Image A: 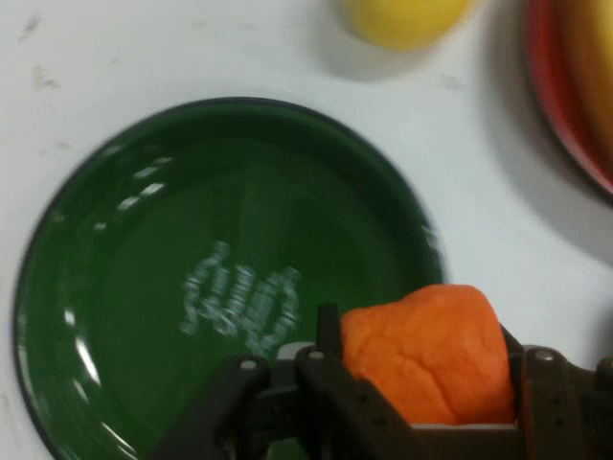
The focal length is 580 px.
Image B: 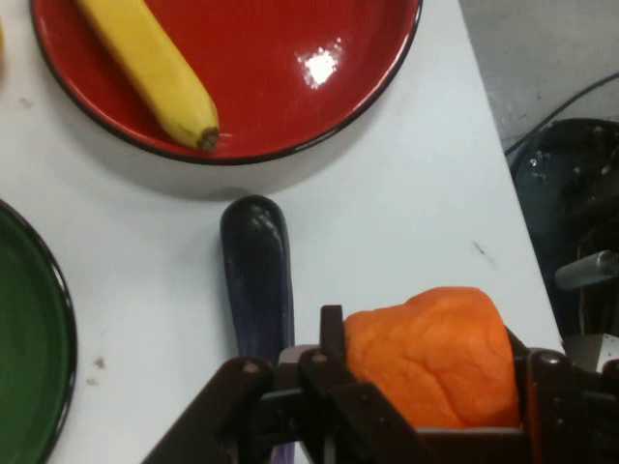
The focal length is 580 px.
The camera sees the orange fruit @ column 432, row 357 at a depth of 14 centimeters.
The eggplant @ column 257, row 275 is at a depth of 33 centimeters.
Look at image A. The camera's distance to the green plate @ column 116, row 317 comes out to 32 centimeters.
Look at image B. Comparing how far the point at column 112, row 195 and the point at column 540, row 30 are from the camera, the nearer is the point at column 112, row 195.
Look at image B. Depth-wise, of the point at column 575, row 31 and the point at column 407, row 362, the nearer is the point at column 407, row 362.
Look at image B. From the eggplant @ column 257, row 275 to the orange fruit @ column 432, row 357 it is 20 centimeters.
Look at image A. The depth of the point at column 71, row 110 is 35 centimeters.
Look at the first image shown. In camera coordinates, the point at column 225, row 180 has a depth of 33 centimeters.
